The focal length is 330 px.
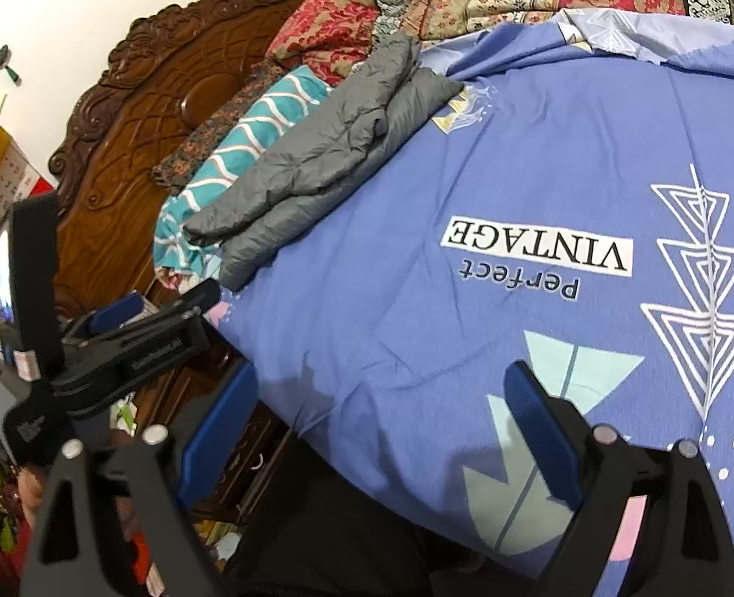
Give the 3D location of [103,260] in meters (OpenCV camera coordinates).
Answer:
(-0.729, -0.091, 0.690)

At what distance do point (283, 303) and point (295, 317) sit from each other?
3.7 centimetres

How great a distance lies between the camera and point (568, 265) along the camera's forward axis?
0.202 meters

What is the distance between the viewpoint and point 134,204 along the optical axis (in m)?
0.723

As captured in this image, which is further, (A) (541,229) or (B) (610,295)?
(A) (541,229)

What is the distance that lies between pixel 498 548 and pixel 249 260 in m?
0.440

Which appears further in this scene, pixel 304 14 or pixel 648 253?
pixel 304 14

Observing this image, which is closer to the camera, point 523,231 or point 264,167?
point 523,231

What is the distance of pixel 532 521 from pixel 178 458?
0.177 metres

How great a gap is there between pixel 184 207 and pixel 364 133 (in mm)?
387

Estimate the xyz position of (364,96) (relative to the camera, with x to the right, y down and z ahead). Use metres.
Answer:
(-0.006, -0.301, 0.428)

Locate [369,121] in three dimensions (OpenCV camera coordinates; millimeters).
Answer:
(2, -240, 404)

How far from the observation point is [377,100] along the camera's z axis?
1.357 ft

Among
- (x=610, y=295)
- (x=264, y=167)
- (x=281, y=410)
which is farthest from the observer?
(x=264, y=167)

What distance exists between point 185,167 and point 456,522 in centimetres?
83.6

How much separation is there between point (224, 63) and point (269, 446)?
113.8 centimetres

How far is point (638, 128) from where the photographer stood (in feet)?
0.634

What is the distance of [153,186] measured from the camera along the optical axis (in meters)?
0.750

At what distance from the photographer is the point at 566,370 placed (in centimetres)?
17.5

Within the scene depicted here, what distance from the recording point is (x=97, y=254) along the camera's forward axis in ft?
2.211

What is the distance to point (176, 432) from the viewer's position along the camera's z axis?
0.241 ft

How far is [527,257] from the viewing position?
22.6 cm

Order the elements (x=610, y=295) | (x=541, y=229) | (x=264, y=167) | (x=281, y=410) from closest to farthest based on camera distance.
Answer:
(x=610, y=295), (x=541, y=229), (x=281, y=410), (x=264, y=167)
